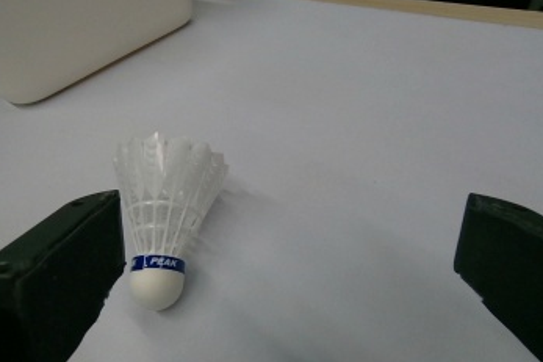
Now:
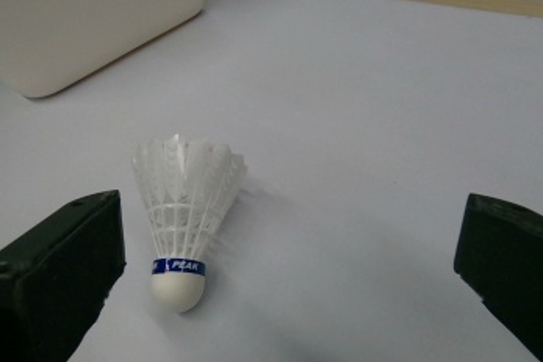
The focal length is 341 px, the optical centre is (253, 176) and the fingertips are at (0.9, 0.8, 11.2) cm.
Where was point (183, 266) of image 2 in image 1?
[161, 263]
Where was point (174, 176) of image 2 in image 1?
[153, 173]
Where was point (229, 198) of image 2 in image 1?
[209, 196]
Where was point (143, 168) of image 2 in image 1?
[123, 166]
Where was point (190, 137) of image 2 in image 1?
[170, 135]
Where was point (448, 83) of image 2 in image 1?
[434, 90]
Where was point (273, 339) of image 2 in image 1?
[252, 336]
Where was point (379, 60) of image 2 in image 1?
[366, 67]
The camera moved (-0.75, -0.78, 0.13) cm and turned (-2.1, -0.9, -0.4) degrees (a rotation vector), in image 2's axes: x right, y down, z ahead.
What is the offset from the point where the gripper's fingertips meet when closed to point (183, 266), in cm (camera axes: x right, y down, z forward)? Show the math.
Match in image 1: (161, 263)
Lens distortion: small
Without the rotation = (161, 263) rotated by (2.1, 0.9, 0.4) degrees = (167, 249)
Parallax in y = 249 - 266 = -17 px
Pixels from centre = 249 - 176 = 73 px
Depth = (focal length · move down - pixels from centre · move ahead) / parallax = (341 · (-0.78) - 73 · 0.13) / (-17) = (-265.98 - 9.49) / (-17) = -275.47 / (-17) = 16.2 cm
Right of the camera = (x - centre x) · depth / focal length = (183 - 253) · 16.2 / 341 = -3.3 cm
Down from the camera = (y - centre y) · depth / focal length = (266 - 176) · 16.2 / 341 = 4.3 cm
From the fingertips = (right, down, depth) - fingertips = (-3.3, 4.3, 16.2) - (0.9, 0.8, 11.2) = (-4.2, 3.5, 5.0) cm
Between the fingers? no
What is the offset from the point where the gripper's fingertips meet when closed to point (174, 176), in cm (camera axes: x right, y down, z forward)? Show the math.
Match in image 1: (153, 173)
Lens distortion: small
Without the rotation = (153, 173) rotated by (2.1, 0.9, 0.4) degrees = (159, 160)
Parallax in y = 160 - 176 = -16 px
Pixels from centre = 160 - 176 = -16 px
Depth = (focal length · move down - pixels from centre · move ahead) / parallax = (341 · (-0.78) - (-16) · 0.13) / (-16) = (-265.98 - (-2.08)) / (-16) = -263.9 / (-16) = 16.5 cm
Right of the camera = (x - centre x) · depth / focal length = (174 - 253) · 16.5 / 341 = -3.8 cm
Down from the camera = (y - centre y) · depth / focal length = (176 - 176) · 16.5 / 341 = 0.0 cm
From the fingertips = (right, down, depth) - fingertips = (-3.8, 0.0, 16.5) - (0.9, 0.8, 11.2) = (-4.7, -0.8, 5.3) cm
Between the fingers? no
